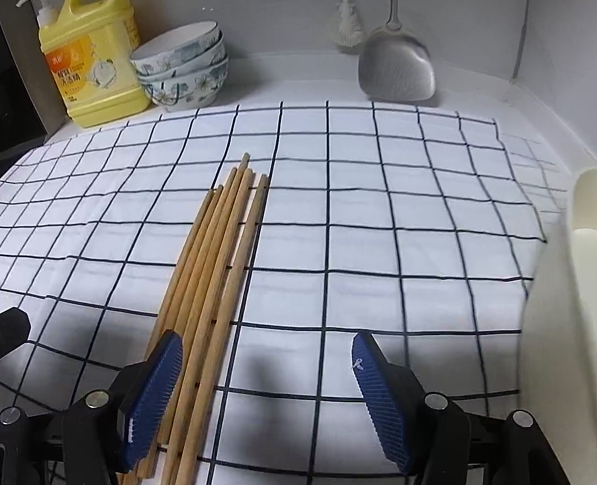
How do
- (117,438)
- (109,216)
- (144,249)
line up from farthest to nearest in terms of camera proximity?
1. (109,216)
2. (144,249)
3. (117,438)

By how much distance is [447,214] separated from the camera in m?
0.223

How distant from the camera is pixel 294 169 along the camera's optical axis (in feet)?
0.859

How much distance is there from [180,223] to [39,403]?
0.549 ft

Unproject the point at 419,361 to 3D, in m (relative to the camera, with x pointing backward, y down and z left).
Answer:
(-0.154, 0.062, -0.066)

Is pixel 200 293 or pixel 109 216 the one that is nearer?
pixel 200 293

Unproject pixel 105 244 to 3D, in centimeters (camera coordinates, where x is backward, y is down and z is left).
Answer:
(-21.6, 0.0, 15.0)

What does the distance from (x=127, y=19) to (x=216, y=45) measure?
0.439 ft

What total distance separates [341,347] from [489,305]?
0.101 meters

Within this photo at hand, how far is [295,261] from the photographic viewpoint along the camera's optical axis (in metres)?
0.200

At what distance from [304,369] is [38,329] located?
0.619 ft

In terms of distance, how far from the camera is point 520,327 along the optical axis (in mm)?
160

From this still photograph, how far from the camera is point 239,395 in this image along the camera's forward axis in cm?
14.5

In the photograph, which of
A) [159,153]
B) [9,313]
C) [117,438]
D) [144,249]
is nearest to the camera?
[117,438]

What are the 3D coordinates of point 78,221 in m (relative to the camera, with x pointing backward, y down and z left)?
(-0.237, -0.022, 0.197)

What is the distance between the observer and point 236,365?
156 millimetres

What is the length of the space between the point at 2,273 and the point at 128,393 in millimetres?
266

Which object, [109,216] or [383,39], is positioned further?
[383,39]

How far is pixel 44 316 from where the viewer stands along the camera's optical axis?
0.171 m

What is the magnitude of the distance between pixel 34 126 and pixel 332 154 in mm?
482

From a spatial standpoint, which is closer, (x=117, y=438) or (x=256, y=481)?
(x=117, y=438)

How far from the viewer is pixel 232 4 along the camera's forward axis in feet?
1.088

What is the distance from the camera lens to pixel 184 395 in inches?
5.56
